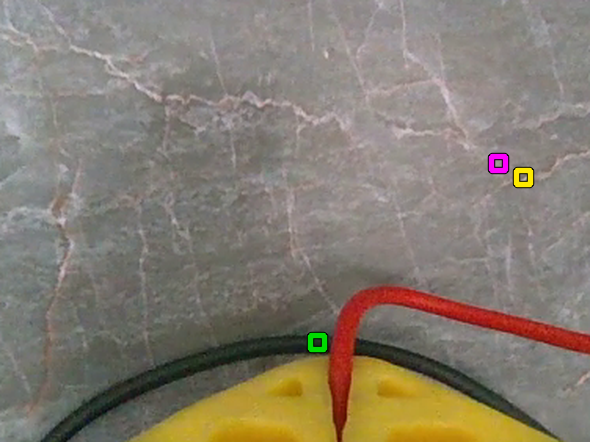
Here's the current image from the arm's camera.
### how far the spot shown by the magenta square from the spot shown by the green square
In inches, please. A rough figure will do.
2 inches

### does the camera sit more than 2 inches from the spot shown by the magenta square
Yes

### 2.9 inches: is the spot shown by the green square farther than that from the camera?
Yes

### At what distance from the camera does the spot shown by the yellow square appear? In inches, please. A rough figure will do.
5 inches

